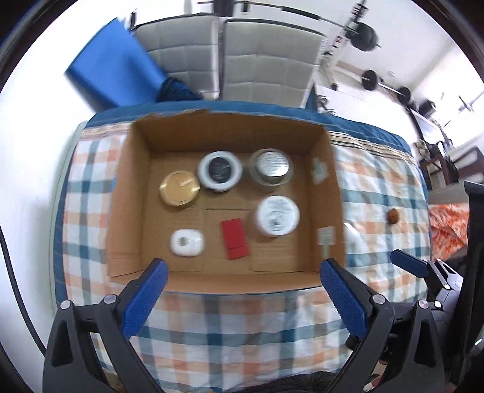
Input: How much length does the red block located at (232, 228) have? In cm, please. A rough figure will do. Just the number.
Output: 7
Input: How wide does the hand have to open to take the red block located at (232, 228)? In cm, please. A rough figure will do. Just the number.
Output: 4
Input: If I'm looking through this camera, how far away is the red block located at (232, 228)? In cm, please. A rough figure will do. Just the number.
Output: 32
